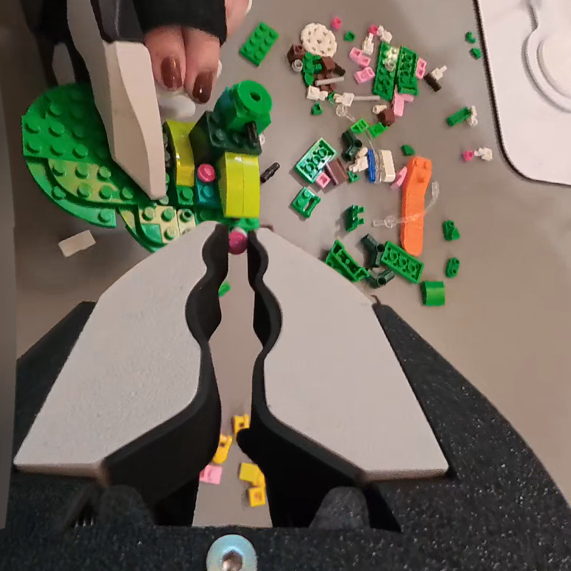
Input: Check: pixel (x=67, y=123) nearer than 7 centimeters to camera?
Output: no
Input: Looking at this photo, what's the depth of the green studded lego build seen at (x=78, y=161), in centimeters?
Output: around 15.2 centimeters
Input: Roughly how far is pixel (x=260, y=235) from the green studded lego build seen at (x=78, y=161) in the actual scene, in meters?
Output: around 0.085 meters
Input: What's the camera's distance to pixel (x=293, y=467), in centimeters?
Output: around 7.2 centimeters
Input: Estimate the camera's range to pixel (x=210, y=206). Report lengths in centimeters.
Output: around 17.9 centimeters
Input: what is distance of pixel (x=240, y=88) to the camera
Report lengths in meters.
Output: around 0.166 meters
